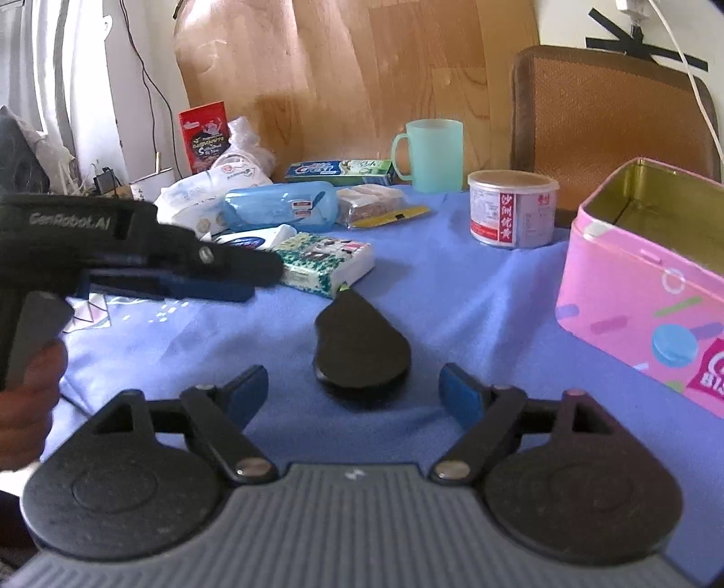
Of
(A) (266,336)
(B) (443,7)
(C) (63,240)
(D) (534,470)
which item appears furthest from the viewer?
(B) (443,7)

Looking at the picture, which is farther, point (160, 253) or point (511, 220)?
point (511, 220)

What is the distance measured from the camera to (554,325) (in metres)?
0.176

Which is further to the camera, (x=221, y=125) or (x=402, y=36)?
(x=221, y=125)

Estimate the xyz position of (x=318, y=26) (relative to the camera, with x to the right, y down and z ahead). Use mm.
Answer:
(-59, -482, 475)

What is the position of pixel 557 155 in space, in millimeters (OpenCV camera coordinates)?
(298, -194, 393)

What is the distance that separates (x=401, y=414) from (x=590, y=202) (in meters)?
0.159

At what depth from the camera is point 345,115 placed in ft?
1.832

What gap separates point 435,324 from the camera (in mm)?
192

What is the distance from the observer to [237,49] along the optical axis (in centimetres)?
56.3

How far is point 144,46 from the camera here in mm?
623

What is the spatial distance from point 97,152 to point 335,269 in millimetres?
1009

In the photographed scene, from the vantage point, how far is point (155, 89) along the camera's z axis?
0.705 metres

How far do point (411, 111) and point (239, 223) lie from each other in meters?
0.341

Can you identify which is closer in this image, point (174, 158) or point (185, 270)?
point (185, 270)

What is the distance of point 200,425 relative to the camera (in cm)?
6.9

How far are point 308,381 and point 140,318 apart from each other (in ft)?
0.589

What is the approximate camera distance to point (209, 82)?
0.634m

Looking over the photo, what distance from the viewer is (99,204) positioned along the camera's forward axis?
0.283 feet

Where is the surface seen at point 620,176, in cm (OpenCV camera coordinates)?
(24.5, -10.3, 22.1)

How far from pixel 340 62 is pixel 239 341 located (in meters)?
0.533

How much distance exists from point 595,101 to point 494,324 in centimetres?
41.6

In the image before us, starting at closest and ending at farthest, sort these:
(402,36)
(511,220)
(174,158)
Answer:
(511,220), (402,36), (174,158)
